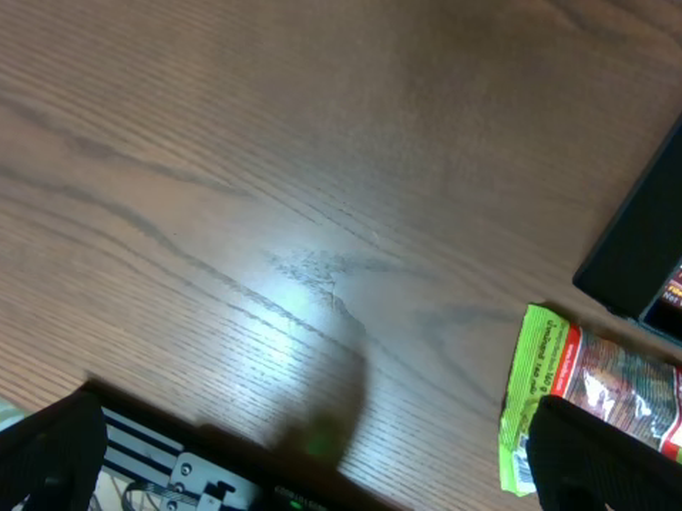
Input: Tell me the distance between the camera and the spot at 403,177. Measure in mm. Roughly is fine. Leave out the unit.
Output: 326
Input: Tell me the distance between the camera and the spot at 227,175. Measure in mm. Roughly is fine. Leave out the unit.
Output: 338
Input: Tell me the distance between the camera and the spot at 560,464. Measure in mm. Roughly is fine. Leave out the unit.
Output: 86
